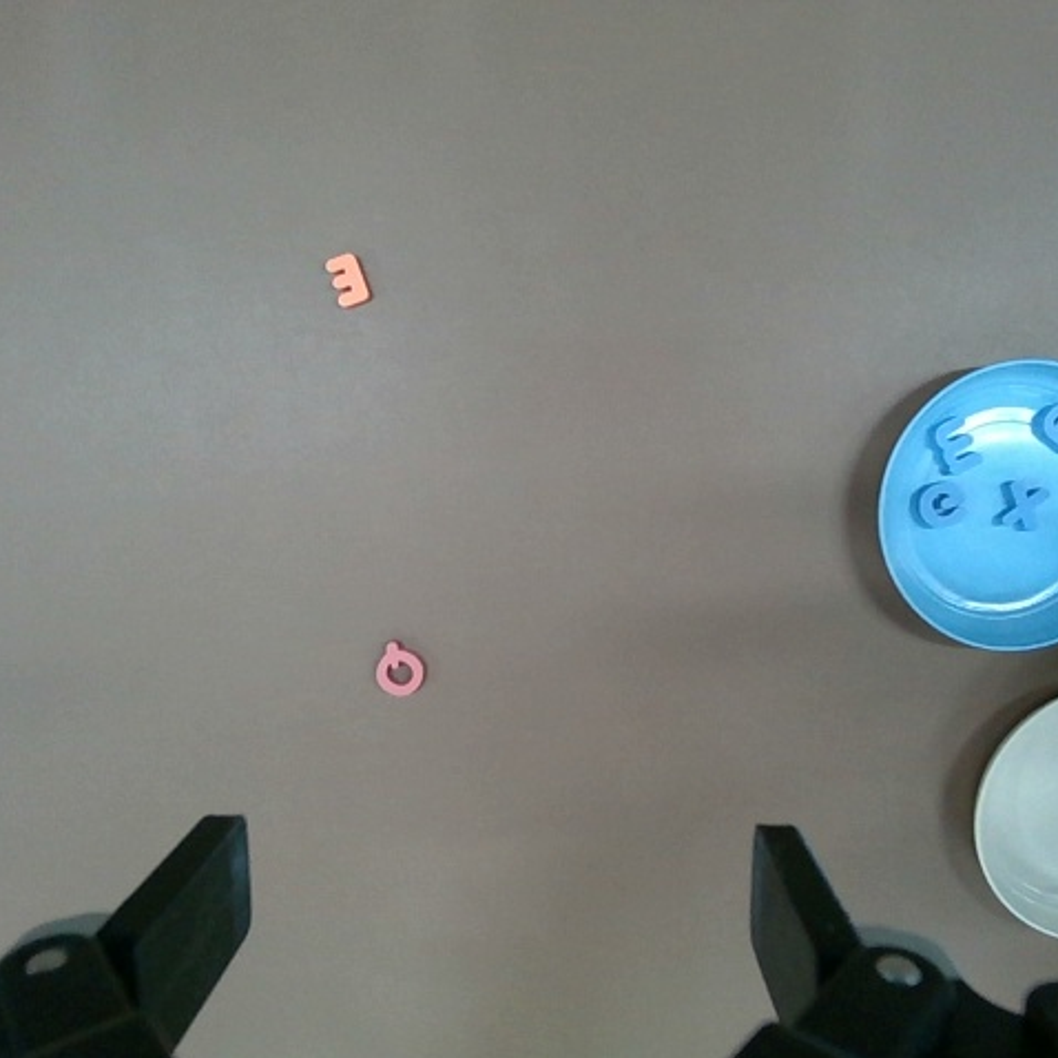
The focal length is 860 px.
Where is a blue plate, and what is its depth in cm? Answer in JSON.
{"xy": [1023, 481], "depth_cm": 59.5}
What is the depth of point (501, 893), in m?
0.632
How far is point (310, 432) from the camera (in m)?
0.582
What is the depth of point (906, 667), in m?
0.617
